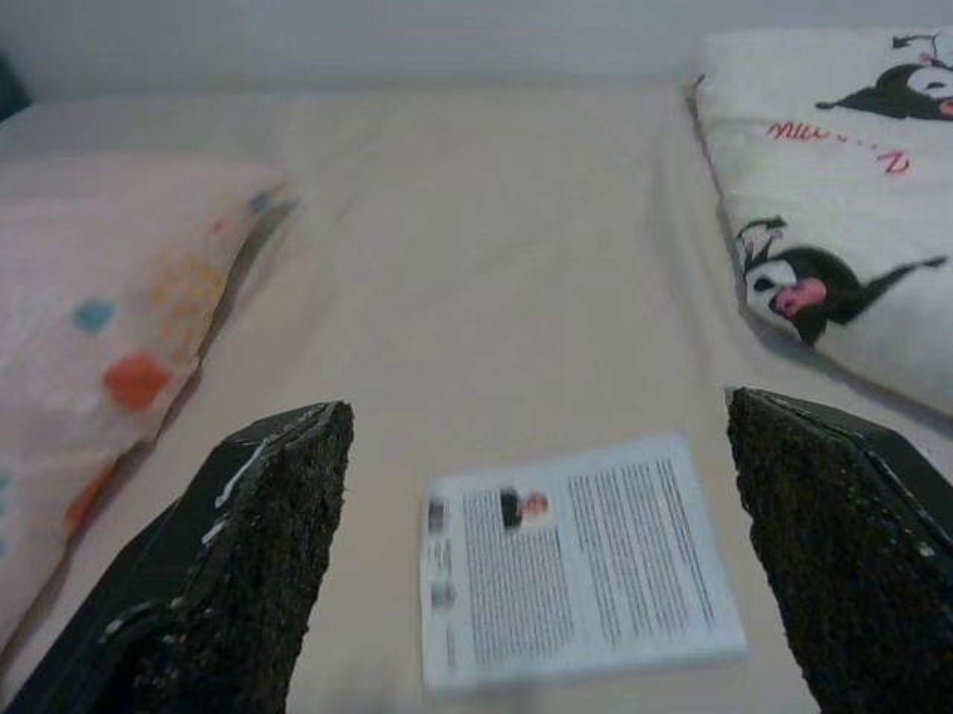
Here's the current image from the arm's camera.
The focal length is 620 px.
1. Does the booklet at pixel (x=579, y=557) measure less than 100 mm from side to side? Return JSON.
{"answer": false}
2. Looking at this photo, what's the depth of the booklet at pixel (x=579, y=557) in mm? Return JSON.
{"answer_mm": 406}
